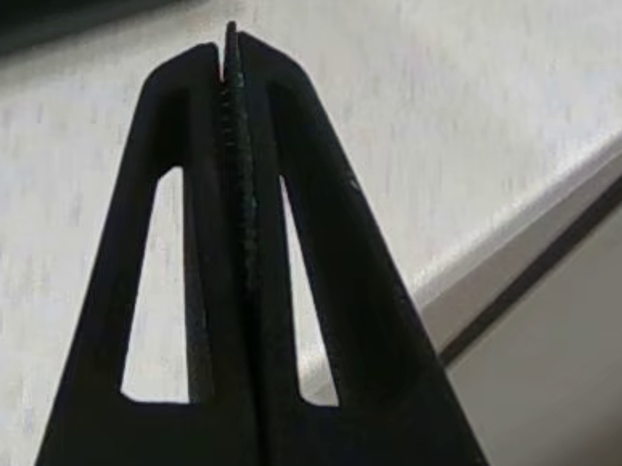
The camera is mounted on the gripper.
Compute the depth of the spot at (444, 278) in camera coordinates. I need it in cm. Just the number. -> 33.0
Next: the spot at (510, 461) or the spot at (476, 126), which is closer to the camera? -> spot at (476, 126)
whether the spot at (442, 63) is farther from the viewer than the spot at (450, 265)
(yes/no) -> Yes
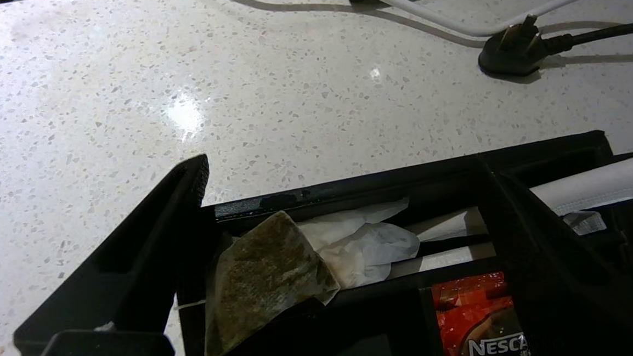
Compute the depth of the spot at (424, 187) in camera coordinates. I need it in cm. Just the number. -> 12.8
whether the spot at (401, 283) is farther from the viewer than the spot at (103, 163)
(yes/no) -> No
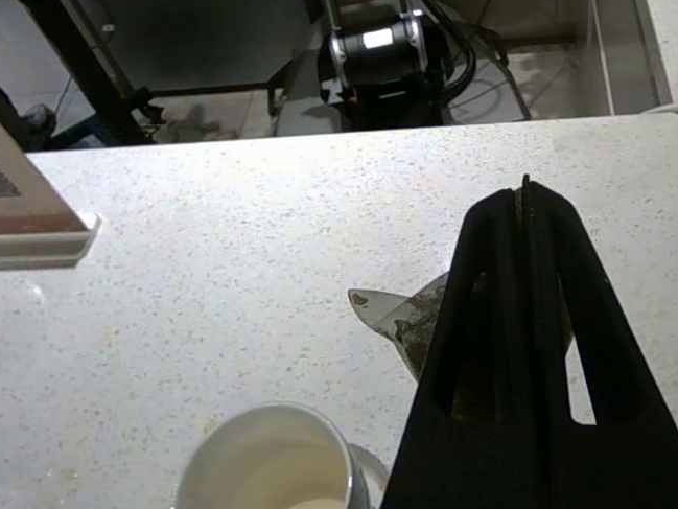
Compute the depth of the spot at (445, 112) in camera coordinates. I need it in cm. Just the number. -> 150.0
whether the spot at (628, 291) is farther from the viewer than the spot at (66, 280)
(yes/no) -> No
